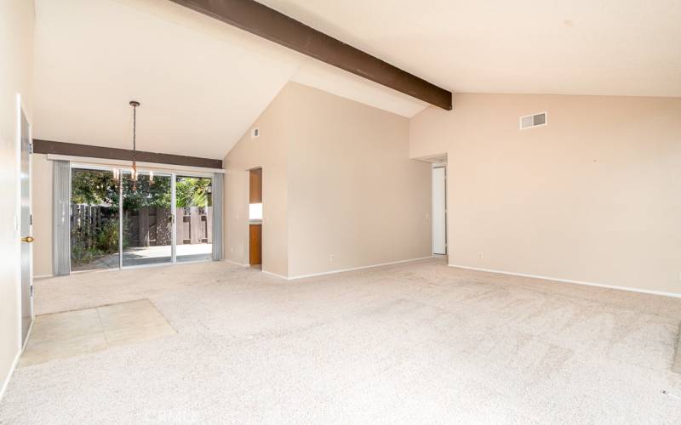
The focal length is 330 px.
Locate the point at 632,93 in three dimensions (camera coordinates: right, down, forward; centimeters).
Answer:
(400, -163, 446)

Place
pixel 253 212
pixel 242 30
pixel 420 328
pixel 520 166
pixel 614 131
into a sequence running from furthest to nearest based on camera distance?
pixel 253 212, pixel 520 166, pixel 614 131, pixel 242 30, pixel 420 328

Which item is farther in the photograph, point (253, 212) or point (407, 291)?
point (253, 212)

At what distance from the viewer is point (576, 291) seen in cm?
453

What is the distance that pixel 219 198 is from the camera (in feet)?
25.1

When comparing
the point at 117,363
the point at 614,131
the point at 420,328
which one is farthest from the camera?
the point at 614,131

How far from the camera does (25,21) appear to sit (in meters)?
2.82

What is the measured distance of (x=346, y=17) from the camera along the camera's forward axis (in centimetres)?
368

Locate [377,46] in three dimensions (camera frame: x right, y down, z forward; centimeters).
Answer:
(50, -223, 437)

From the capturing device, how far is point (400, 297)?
4234 mm

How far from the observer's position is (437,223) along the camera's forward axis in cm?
821

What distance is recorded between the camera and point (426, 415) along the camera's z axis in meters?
1.77

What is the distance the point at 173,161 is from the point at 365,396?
21.9 ft

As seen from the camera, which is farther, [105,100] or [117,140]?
[117,140]

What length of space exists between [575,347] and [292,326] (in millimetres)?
2450

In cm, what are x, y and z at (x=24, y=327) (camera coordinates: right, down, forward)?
(-275, 100, 283)

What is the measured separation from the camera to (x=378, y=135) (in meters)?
6.74

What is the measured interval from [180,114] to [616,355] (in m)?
6.55

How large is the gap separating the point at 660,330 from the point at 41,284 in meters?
8.05

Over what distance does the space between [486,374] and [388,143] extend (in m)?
5.38

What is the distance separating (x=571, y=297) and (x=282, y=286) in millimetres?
3958

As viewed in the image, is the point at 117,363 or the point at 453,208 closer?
the point at 117,363

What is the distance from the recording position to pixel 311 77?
17.7ft
